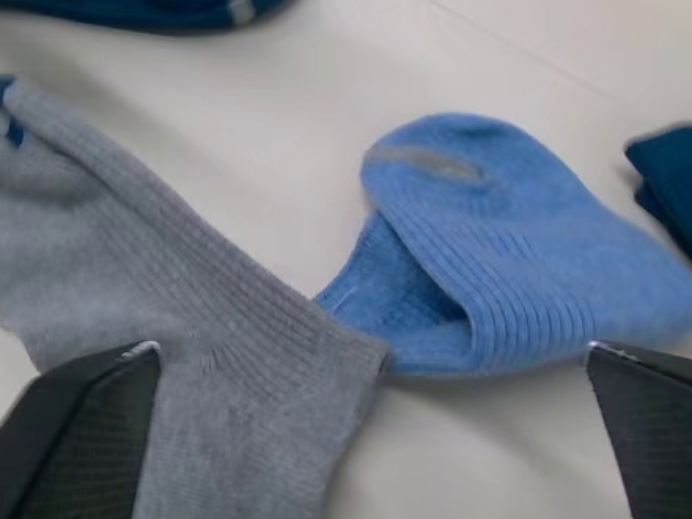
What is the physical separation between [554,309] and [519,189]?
0.065m

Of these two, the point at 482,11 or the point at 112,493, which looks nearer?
the point at 112,493

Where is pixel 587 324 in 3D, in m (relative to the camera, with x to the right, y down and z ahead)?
(0.061, 0.017, 0.155)

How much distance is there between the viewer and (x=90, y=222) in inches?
7.82

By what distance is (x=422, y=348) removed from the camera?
0.163 m

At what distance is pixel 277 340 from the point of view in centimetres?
17.4

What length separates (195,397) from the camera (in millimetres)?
165

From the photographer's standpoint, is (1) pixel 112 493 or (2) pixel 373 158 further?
(2) pixel 373 158

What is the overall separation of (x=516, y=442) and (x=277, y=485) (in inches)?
2.54

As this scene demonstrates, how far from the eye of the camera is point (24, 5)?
0.272m

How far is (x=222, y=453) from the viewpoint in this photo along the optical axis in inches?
6.15

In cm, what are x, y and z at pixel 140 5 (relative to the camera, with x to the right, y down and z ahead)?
(-8.9, -11.0, 26.8)

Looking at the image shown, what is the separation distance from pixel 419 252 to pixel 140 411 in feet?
0.323

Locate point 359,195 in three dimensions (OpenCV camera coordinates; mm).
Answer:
(5, -22, 217)

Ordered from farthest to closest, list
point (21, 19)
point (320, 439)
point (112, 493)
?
point (21, 19) > point (320, 439) > point (112, 493)

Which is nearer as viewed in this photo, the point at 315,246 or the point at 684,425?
the point at 684,425

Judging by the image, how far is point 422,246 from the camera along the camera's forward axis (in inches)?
6.79

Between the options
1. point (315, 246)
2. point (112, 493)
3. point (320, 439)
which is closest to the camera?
point (112, 493)

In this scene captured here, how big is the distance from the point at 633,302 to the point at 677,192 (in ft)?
0.231

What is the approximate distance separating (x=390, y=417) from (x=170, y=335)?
0.067m

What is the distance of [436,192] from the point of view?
20.3 cm

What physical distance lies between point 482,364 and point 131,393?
0.295 feet

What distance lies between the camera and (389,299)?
0.177 meters
